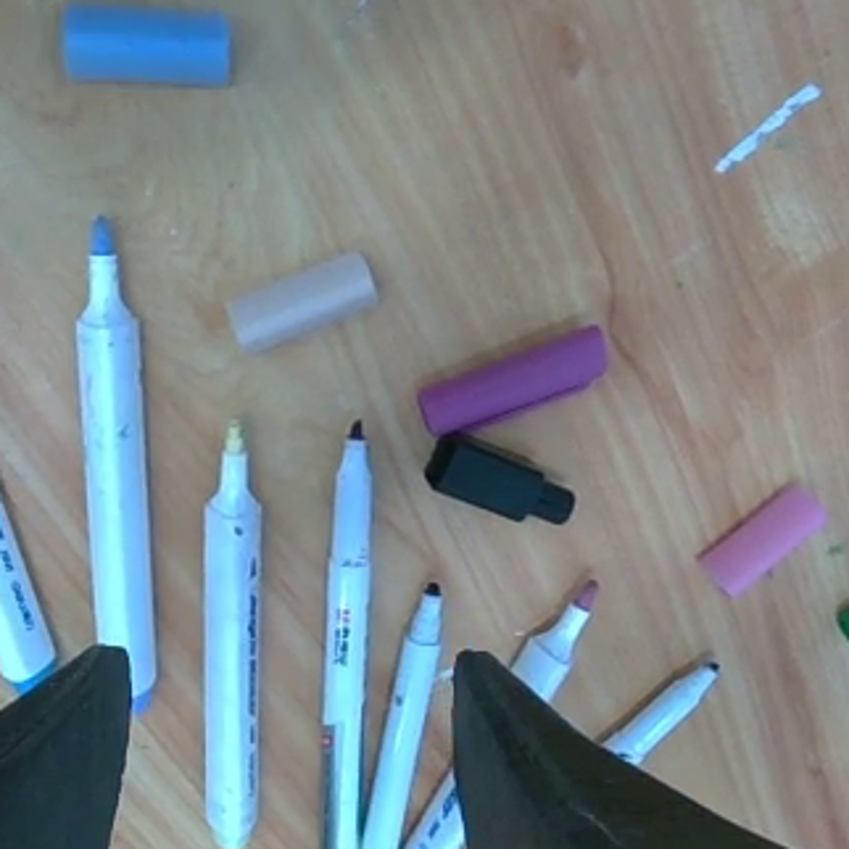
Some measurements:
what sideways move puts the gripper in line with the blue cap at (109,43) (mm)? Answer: Looks like 34 mm left.
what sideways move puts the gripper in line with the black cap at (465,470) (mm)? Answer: Looks like 36 mm right.
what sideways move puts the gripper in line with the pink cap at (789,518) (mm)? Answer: Looks like 118 mm right.
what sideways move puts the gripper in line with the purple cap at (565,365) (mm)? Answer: Looks like 57 mm right.
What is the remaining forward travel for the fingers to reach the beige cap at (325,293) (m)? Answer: 0.093 m ahead.
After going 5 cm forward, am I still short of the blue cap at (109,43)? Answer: Yes.
